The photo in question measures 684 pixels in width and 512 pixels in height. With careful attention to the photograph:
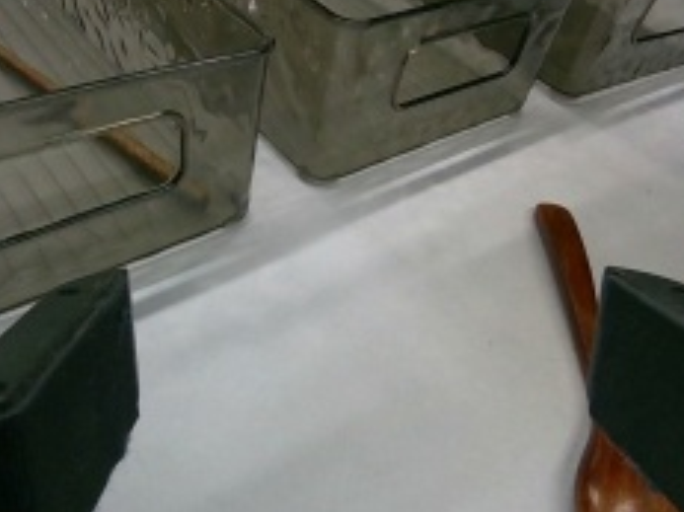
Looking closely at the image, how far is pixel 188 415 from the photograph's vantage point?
7.54 inches

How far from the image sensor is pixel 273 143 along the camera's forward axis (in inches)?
11.38

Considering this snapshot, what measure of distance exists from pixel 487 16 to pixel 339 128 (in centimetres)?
8.0

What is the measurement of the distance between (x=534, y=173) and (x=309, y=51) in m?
0.135

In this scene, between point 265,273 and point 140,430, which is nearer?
point 140,430

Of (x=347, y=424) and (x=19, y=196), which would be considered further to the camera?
(x=19, y=196)

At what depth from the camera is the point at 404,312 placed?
23.7 cm

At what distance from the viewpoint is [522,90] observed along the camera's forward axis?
33.7cm

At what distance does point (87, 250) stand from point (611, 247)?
8.55 inches

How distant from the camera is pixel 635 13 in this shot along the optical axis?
0.345 meters

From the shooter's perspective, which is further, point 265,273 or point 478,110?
point 478,110

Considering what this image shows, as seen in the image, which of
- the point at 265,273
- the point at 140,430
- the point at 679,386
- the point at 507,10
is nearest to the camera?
the point at 679,386

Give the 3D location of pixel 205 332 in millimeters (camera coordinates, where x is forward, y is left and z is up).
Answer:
(214, 46, -26)

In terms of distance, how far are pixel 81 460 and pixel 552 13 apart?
0.973 ft

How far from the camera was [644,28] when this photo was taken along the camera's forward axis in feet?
1.191

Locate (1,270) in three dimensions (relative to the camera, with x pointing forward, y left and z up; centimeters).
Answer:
(18.9, 10.4, -0.5)

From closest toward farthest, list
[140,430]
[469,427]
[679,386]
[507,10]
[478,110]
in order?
[679,386] → [140,430] → [469,427] → [507,10] → [478,110]

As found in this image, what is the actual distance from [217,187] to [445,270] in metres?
0.095

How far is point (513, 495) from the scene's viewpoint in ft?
0.637

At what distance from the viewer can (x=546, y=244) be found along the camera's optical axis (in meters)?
0.276

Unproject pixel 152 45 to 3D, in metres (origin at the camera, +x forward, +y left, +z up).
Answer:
(0.273, 0.082, 0.091)

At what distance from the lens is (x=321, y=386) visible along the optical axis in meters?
0.209

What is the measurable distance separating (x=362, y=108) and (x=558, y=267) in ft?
0.336
